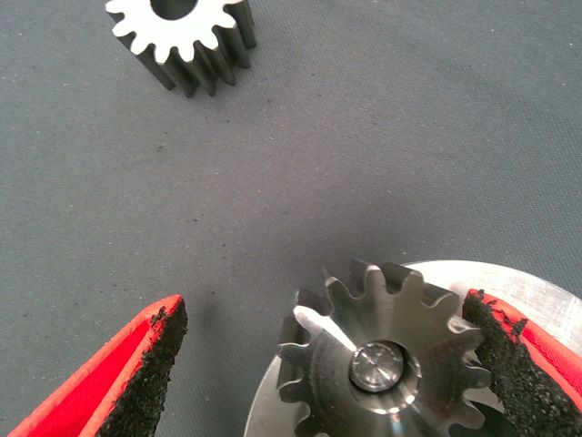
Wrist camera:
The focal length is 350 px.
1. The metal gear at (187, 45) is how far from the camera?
10 centimetres or so.
